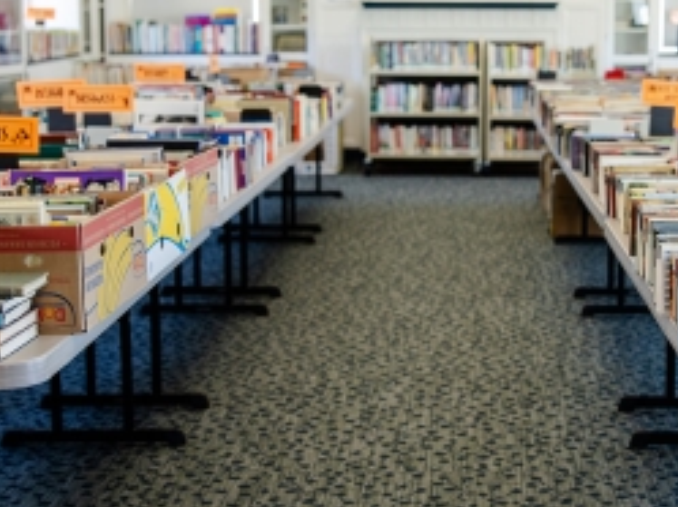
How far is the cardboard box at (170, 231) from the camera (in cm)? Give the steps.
Edges: (184, 171), (149, 280)
Real size ≈ 39.1 cm
Size in the image = √((184 − 149)² + (280 − 171)²) = 114 px
Focal length ≈ 1230 px
Distance = focal length × real size ÷ size in the image = 1230 × 39.1 ÷ 114 = 421.9 cm
